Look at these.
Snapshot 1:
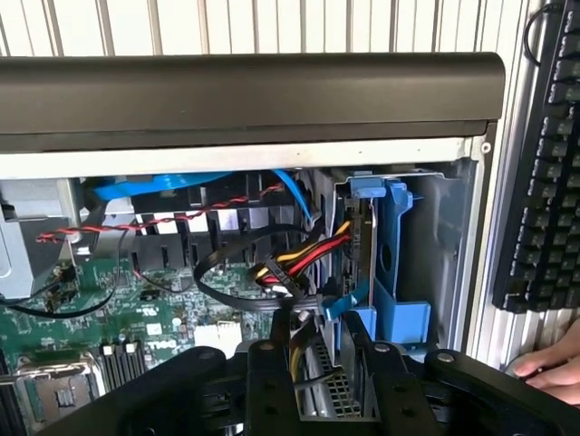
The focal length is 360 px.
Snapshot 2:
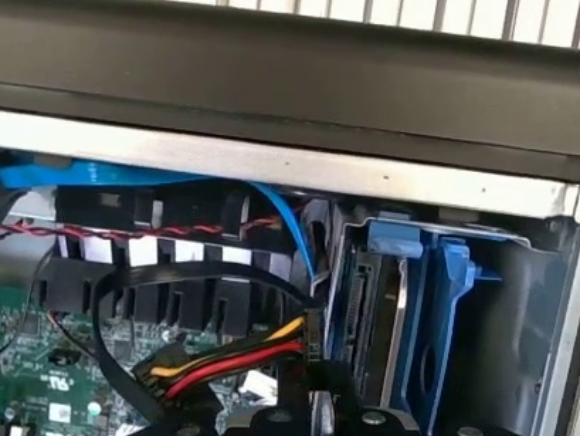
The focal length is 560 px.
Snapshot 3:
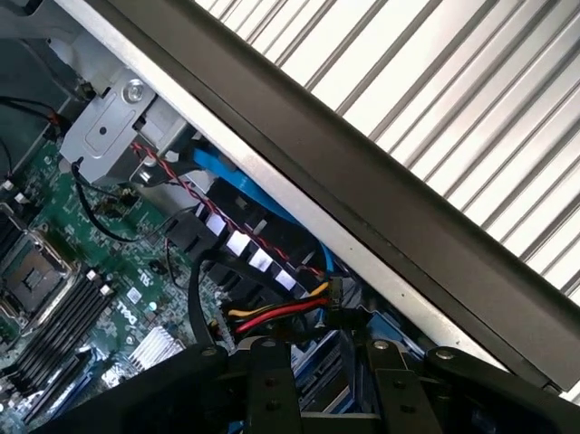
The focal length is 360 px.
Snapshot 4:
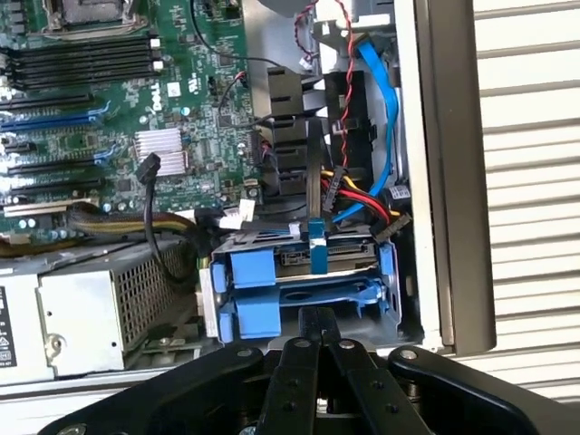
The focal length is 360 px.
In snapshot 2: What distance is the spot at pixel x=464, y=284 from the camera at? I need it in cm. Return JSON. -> {"estimate_cm": 18.5}
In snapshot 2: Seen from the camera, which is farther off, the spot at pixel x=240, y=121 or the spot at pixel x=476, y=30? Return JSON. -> {"estimate": "spot at pixel x=476, y=30"}
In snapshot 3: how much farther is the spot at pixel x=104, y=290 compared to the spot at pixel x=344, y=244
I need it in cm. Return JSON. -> {"estimate_cm": 17.7}
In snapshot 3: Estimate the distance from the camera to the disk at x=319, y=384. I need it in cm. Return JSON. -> {"estimate_cm": 17.2}
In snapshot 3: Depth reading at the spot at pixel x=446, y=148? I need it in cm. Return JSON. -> {"estimate_cm": 31.7}
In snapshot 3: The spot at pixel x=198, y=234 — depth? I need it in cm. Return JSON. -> {"estimate_cm": 25.2}
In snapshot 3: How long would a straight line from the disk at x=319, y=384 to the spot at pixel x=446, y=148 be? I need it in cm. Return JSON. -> {"estimate_cm": 24.0}
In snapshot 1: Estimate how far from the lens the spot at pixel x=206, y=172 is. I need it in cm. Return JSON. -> {"estimate_cm": 16.7}
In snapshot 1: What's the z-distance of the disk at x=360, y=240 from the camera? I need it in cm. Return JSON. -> {"estimate_cm": 19.1}
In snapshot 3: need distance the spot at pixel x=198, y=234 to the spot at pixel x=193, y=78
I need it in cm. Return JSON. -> {"estimate_cm": 11.2}
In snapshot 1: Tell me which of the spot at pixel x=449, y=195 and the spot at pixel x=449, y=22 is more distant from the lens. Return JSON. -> {"estimate": "spot at pixel x=449, y=22"}
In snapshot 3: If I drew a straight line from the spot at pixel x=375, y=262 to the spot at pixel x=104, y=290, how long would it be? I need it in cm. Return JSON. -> {"estimate_cm": 28.2}
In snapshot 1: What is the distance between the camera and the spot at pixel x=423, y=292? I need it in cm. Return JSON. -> {"estimate_cm": 23.7}
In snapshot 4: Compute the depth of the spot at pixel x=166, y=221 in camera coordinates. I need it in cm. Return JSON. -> {"estimate_cm": 28.6}
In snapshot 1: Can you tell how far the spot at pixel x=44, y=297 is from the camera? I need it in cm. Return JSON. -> {"estimate_cm": 31.2}
